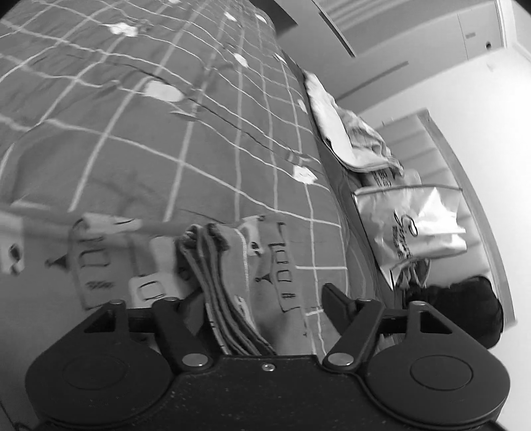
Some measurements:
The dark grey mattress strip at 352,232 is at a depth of sixty-two centimetres.
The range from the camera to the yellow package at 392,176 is eighty-nine centimetres.
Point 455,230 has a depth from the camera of fifty-eight centimetres.
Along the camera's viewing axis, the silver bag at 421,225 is sixty-one centimetres out.
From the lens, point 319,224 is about thirty-five centimetres away.
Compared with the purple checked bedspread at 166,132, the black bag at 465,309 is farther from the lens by forty-six centimetres.
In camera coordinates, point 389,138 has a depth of one hundred forty-five centimetres.
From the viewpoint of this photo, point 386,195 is sixty-nine centimetres away.
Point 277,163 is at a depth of thirty-four centimetres.
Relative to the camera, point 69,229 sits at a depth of ten centimetres.
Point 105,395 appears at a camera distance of four centimetres.
